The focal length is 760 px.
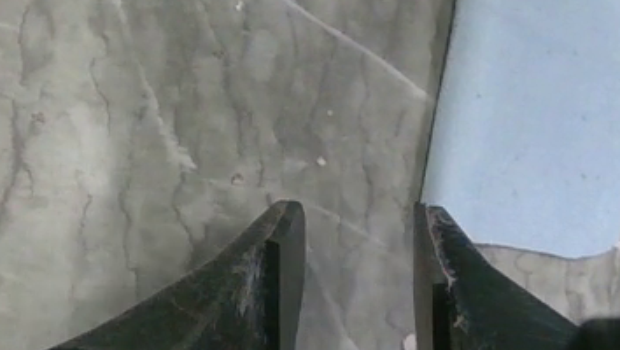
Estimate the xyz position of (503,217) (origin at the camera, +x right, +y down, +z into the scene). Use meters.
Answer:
(0.047, 0.010, 0.182)

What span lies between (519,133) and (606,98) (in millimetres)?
31

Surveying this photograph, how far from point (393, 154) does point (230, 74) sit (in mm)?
41

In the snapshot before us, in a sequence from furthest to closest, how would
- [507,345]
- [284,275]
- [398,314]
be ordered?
[398,314] > [284,275] > [507,345]

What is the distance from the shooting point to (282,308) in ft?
0.407

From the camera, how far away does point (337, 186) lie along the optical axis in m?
0.163

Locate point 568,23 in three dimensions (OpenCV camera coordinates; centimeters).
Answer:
(6.5, -3.8, 18.3)

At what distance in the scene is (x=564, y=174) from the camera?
0.189 metres

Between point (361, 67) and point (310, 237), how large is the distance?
0.038m

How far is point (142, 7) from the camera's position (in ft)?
0.469

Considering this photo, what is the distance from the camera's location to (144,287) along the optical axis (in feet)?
0.486

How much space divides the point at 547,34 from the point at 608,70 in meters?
0.025

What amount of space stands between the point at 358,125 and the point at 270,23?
2.9 centimetres

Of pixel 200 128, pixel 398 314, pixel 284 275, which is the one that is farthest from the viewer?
pixel 398 314

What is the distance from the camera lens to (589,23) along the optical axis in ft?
0.612

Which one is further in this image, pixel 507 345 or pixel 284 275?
pixel 284 275

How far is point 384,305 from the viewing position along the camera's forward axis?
0.562 ft

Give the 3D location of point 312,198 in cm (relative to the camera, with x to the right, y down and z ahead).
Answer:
(0.1, 0.5, 16.1)

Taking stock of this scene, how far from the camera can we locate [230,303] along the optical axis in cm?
9.5

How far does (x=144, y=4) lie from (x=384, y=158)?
0.060m

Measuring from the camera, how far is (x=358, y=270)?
0.167 meters

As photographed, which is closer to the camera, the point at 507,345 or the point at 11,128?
the point at 507,345

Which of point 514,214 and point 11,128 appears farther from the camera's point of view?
point 514,214
